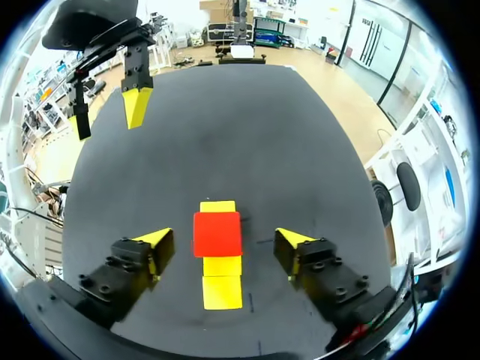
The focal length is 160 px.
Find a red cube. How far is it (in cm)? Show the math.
Location: (217, 230)
Opposite edges: (193, 234), (241, 234)
Size in pixels = 241 - 193 = 48 px
Real size: about 3.0 cm
Depth = focal length * real size / size in pixels = 160 * 3.0 / 48 = 10.0 cm
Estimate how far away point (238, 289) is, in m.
0.10
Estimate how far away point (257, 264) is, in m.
0.18
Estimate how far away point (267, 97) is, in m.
0.35
